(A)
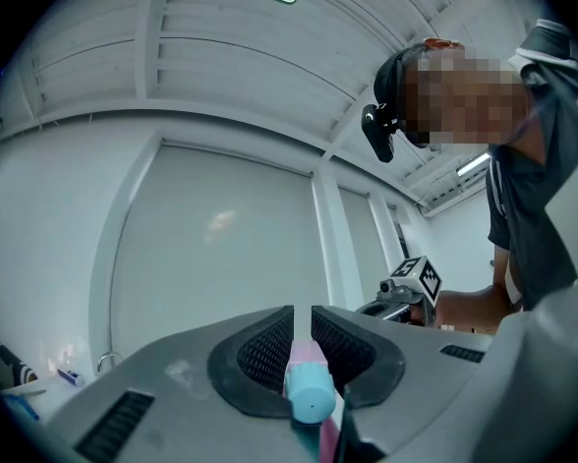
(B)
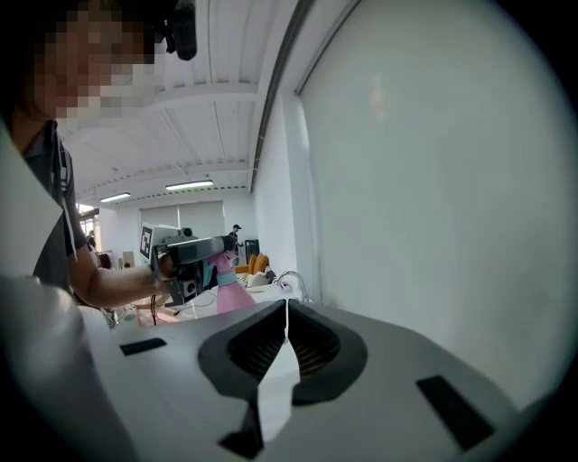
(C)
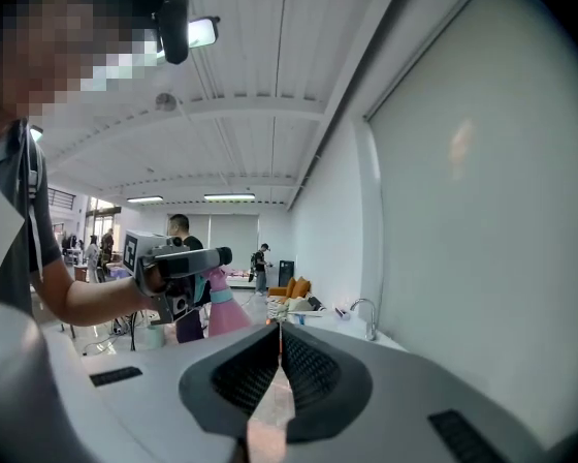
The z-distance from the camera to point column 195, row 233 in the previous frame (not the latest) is 329.3 centimeters.
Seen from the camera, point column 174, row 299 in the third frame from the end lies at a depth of 69.3 centimeters.
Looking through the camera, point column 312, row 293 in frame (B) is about 92.4 centimeters away.
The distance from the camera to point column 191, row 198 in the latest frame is 333.9 centimeters.
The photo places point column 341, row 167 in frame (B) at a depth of 67.0 centimeters.
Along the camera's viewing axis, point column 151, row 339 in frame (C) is 117.7 centimeters out.
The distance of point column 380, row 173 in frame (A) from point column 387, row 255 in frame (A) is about 120.4 centimeters.
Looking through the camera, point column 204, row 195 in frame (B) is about 334.9 centimeters away.
